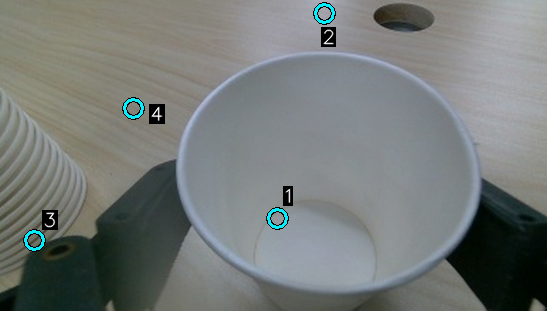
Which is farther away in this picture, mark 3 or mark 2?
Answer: mark 2
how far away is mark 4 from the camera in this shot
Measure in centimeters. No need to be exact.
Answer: 22
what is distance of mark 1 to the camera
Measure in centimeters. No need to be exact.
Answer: 13
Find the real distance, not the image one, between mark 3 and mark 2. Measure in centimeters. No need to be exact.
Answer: 27
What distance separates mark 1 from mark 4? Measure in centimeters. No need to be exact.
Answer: 14
